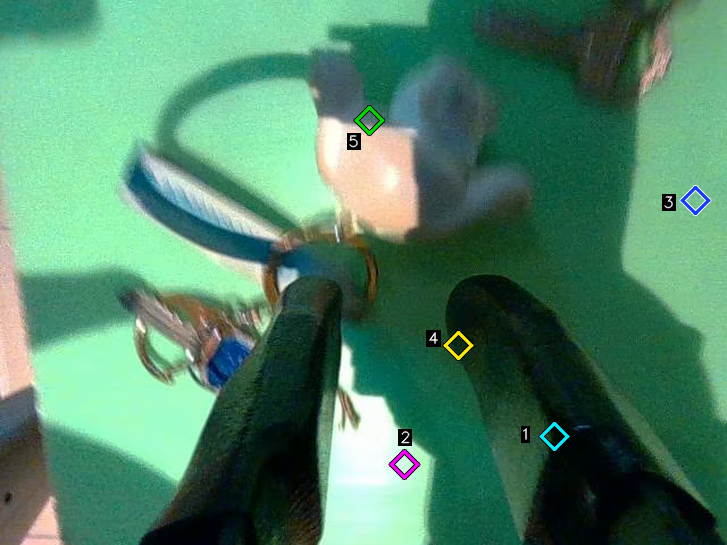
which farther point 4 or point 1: Point 4
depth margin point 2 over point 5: 3 cm
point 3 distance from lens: 11 cm
